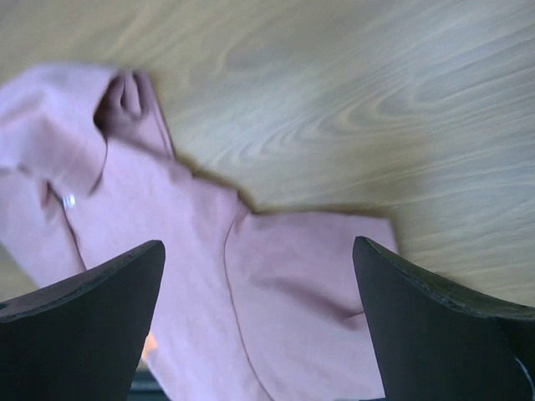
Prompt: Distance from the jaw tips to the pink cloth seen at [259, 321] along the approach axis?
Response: 25 mm

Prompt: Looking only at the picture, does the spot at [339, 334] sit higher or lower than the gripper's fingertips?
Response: lower

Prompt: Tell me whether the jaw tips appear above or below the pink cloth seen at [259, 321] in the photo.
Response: above

